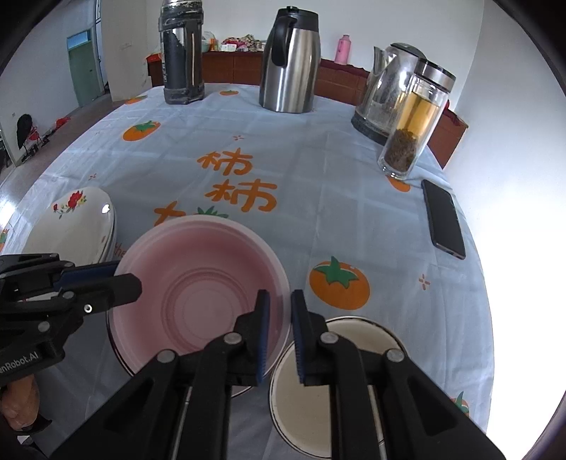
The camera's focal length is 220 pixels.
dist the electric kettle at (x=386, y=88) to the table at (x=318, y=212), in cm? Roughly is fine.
Roughly 34 cm
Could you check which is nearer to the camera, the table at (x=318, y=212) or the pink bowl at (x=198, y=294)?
The pink bowl
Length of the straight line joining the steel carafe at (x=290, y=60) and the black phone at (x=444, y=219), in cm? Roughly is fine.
Roughly 41 cm
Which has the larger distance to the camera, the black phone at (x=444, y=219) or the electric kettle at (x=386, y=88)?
The electric kettle
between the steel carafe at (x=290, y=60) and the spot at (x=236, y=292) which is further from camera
The steel carafe at (x=290, y=60)
